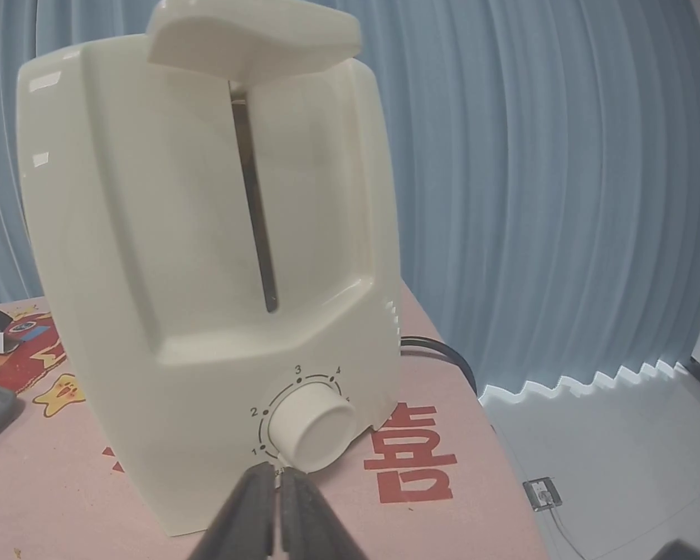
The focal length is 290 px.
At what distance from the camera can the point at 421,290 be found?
102.9 centimetres

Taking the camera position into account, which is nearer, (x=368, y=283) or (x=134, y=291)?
(x=134, y=291)

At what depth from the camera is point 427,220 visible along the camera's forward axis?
0.945 m

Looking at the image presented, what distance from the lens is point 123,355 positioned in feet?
0.181

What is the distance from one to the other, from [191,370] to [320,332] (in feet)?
0.139

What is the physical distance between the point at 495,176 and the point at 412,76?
1.303ft

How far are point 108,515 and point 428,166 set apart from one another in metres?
0.997

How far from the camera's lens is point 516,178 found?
2.952ft

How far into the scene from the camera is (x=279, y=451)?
8.1cm

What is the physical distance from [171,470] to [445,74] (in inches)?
41.51

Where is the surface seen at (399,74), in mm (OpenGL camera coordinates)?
(173, 611, -796)

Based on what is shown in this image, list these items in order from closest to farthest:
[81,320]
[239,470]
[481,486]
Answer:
[81,320], [239,470], [481,486]

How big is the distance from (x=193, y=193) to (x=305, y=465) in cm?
8.8

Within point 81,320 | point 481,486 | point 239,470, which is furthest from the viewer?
point 481,486

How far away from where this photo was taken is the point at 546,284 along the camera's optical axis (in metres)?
1.010

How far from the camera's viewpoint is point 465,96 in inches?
32.26

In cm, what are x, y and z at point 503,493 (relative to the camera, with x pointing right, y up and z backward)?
(7.0, -8.5, -9.9)

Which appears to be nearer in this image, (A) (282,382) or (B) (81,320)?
(B) (81,320)

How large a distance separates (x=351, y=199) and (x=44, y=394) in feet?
0.853

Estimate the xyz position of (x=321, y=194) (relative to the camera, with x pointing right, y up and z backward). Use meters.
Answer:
(-0.008, 0.027, -0.091)

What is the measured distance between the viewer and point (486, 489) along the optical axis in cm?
10.1

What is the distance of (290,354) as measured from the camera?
3.36 inches
